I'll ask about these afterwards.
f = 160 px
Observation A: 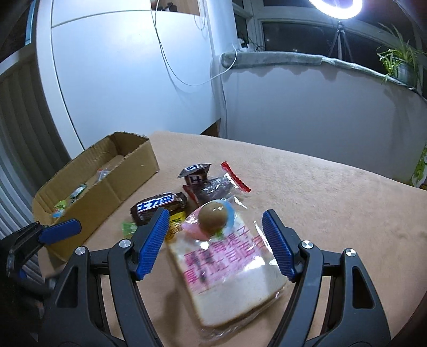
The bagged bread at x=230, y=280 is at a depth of 107 millimeters.
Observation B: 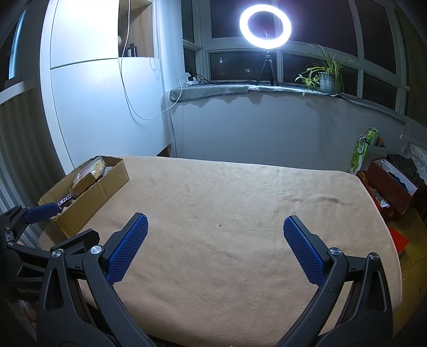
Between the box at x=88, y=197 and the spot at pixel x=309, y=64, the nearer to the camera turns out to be the box at x=88, y=197.
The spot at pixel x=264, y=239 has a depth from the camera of 246 millimeters.
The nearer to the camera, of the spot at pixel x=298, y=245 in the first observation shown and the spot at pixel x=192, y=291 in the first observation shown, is the spot at pixel x=298, y=245 in the first observation shown.
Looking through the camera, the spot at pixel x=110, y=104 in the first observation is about 326 millimeters away.
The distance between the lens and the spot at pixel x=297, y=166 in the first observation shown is 252 millimeters.
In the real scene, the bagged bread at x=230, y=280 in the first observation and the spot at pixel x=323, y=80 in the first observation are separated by 679 millimeters, point to point.
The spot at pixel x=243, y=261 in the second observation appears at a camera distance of 215 millimeters.
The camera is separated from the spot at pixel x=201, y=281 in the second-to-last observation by 109 millimeters.
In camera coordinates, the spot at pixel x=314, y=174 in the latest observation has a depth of 386 millimeters.
